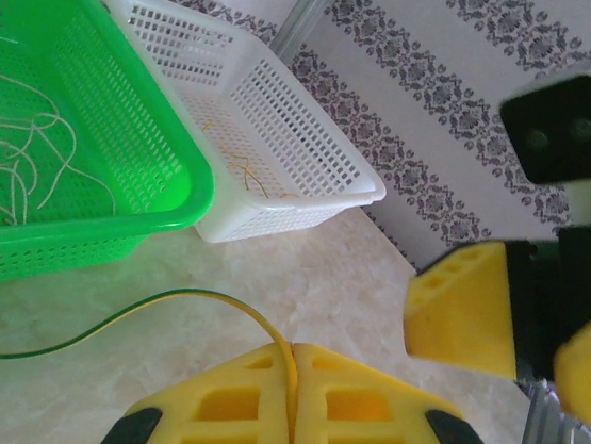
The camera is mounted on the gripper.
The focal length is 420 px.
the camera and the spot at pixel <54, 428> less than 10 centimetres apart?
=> Nope
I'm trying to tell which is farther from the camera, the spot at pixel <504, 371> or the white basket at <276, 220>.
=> The white basket at <276, 220>
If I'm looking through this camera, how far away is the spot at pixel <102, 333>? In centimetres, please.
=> Approximately 30.7 centimetres
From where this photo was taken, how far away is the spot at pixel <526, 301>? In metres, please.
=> Approximately 0.178 metres
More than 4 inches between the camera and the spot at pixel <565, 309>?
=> Yep
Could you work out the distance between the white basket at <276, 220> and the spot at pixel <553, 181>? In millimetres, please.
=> Approximately 291 millimetres
